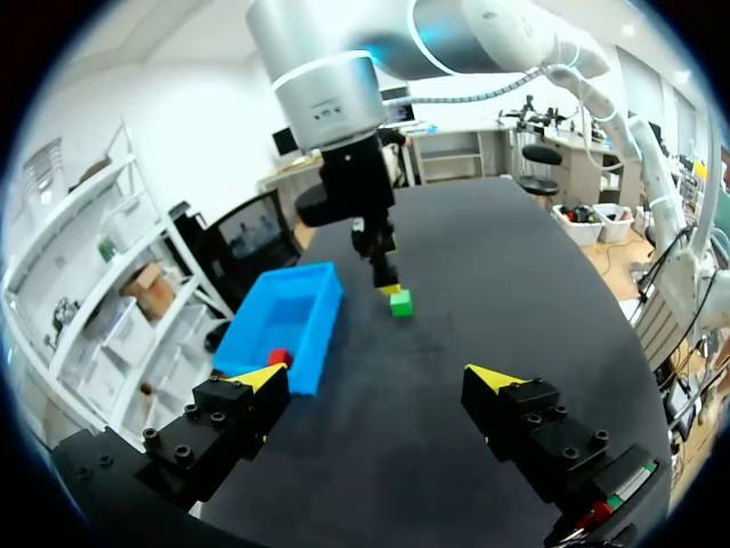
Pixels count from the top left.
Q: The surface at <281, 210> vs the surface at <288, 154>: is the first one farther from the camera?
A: No
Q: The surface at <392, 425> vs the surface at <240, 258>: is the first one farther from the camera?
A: No
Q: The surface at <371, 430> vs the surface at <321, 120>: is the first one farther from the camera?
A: Yes
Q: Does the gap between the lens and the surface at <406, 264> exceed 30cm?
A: Yes
